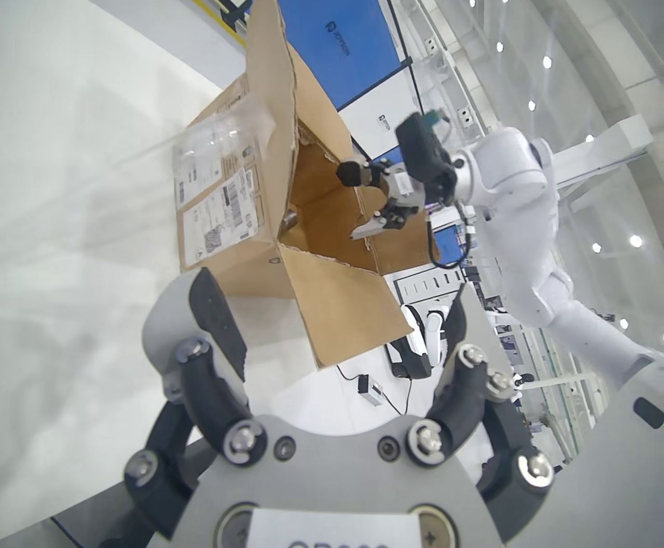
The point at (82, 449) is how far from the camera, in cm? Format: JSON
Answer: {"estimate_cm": 18.6}
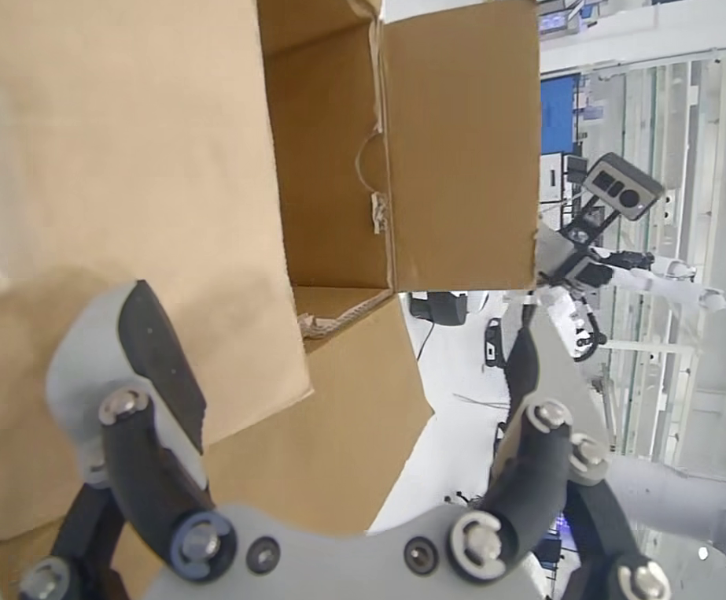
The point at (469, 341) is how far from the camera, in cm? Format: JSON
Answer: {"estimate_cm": 404.9}
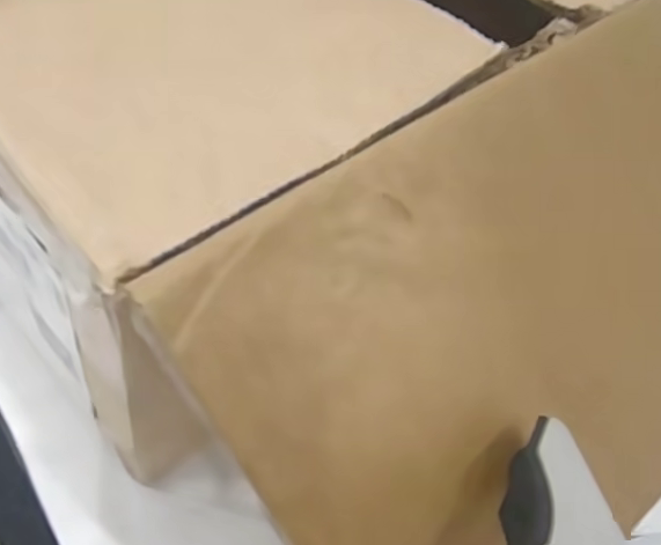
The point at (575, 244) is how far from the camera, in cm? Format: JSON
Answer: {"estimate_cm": 16.4}
